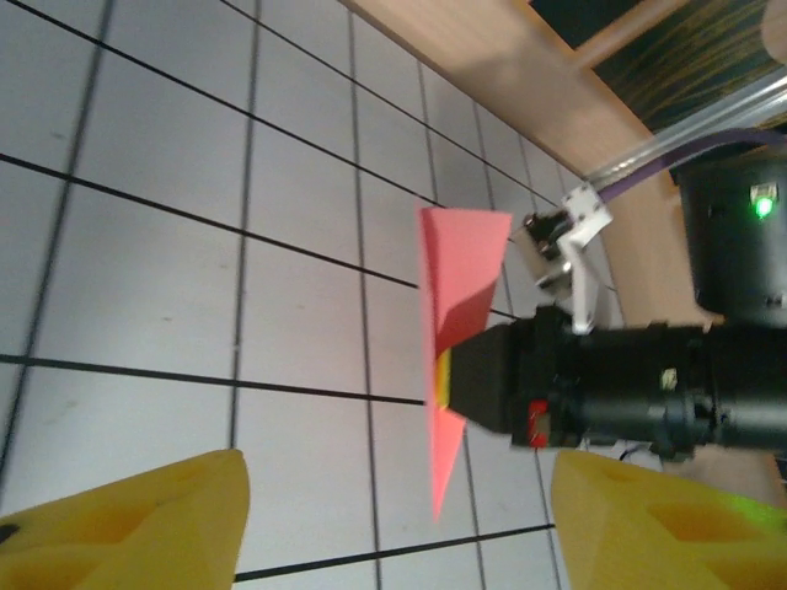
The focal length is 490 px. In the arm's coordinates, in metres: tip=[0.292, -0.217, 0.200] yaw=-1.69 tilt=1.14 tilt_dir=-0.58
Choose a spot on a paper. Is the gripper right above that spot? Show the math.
Paper: pixel (462, 242)
Going straight down, the gripper lands at: (103, 519)
Gap right in the image ≈ 0.131 m
Gap up in the image ≈ 0.155 m
Image right, in the arm's axes = (cos(yaw), sin(yaw)) = (cos(-1.69), sin(-1.69)) = (-0.119, -0.993)
Image up, in the arm's axes = (-sin(yaw), cos(yaw)) = (0.993, -0.119)
Move = gap right * image right + gap up * image up = 0.131 * (-0.119, -0.993) + 0.155 * (0.993, -0.119) = (0.138, -0.149) m
New position = tip + move = (0.292, -0.217) + (0.138, -0.149) = (0.430, -0.366) m
Length of the move = sqrt(0.138^2 + (-0.149)^2) = 0.203 m
Lined up (within 0.02 m)? 0.203 >= 0.02, so no
